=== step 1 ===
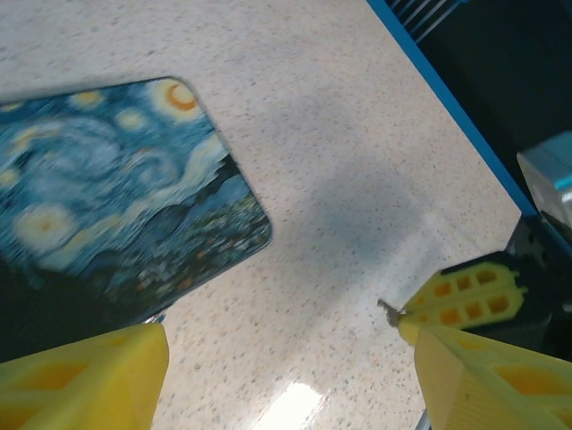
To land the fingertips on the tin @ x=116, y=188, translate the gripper four inches to the left, zero inches up and four inches forward.
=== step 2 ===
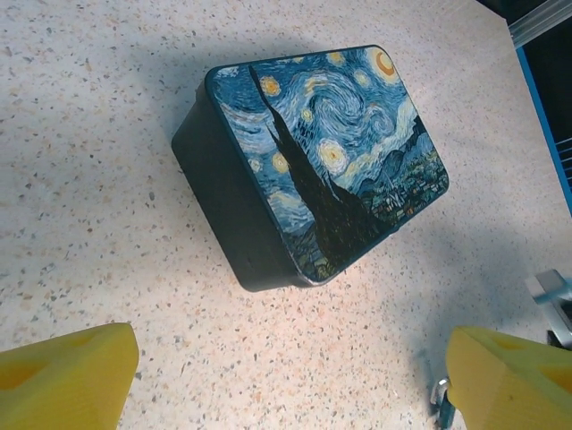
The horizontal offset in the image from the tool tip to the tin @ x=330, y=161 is one inch to the right.
